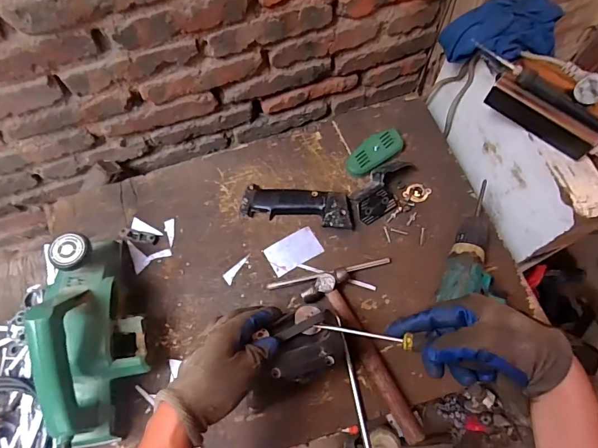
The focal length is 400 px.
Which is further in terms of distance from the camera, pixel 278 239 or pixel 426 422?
pixel 426 422

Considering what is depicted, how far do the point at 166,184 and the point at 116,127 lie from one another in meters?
0.211

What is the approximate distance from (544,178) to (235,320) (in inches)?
17.52

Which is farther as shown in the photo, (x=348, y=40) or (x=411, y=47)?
(x=411, y=47)

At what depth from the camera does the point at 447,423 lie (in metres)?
1.228

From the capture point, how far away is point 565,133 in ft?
1.717

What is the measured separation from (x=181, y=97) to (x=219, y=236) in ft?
1.043

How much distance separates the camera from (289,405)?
0.538 meters

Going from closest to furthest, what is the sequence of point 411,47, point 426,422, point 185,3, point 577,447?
point 577,447
point 185,3
point 411,47
point 426,422

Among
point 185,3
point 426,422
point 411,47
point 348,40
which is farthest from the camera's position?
point 426,422

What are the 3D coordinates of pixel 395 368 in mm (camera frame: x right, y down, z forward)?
(131, 199, 550)

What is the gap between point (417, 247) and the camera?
2.002 ft

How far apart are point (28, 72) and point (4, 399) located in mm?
499

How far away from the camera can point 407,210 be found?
63.5 centimetres

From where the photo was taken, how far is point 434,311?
41.6 centimetres

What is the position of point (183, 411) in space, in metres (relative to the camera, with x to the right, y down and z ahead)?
(-0.104, 0.169, 0.357)

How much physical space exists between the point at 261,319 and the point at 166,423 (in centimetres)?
13.5

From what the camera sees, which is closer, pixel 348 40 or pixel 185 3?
pixel 185 3

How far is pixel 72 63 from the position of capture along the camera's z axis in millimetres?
645

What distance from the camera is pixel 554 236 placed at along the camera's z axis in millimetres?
552

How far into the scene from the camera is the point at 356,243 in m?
0.622

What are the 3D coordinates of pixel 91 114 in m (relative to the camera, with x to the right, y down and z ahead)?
(-0.383, -0.202, 0.737)

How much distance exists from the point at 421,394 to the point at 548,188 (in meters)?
0.323
